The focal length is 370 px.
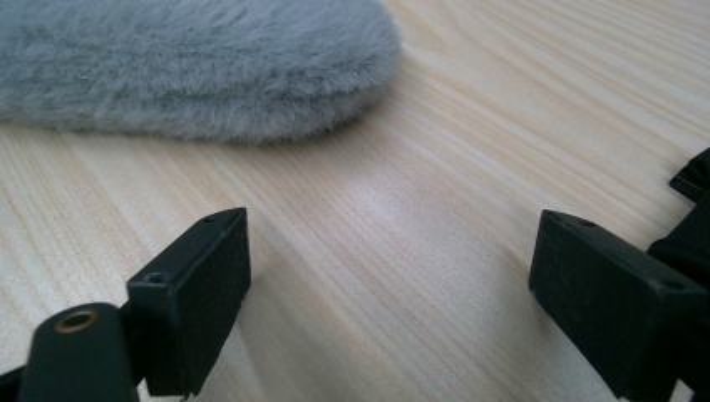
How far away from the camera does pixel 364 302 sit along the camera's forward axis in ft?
0.332

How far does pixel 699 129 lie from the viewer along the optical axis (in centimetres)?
13.0

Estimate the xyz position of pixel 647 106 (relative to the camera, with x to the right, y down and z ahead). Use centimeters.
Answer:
(11.0, -3.5, 13.5)

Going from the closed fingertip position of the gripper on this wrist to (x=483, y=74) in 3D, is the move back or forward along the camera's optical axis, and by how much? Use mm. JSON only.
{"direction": "forward", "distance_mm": 31}

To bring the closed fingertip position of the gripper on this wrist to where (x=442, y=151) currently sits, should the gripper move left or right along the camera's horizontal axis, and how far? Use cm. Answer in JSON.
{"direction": "right", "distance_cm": 2.2}

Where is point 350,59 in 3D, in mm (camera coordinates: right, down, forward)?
(-1, -42, 108)

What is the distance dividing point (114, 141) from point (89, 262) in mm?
45

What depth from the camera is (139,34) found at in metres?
0.103

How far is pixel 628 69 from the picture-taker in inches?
5.70

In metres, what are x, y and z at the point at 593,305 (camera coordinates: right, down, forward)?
(0.044, 0.019, 0.066)

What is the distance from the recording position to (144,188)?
119 mm

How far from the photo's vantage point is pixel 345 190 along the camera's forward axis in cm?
11.8

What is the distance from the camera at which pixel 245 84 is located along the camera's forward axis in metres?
0.104

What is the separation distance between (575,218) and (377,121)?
0.074 m

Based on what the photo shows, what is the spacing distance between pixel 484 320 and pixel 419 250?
26 millimetres

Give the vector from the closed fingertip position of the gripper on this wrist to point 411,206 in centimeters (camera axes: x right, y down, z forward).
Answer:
(0.9, -0.5, 0.3)

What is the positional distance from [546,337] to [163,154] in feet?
0.432

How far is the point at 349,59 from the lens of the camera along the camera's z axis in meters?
0.107

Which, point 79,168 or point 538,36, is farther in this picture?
point 538,36

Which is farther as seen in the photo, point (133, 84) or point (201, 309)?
point (133, 84)

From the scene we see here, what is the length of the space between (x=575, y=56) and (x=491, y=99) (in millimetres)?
46

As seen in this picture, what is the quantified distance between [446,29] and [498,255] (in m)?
0.103

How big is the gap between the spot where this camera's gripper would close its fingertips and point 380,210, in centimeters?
0.4

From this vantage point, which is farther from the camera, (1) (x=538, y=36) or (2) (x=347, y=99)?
(1) (x=538, y=36)

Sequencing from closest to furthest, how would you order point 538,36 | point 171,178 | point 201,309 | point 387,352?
point 201,309, point 387,352, point 171,178, point 538,36

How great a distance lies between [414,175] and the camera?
0.397ft

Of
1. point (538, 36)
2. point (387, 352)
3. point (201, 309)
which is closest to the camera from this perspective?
point (201, 309)
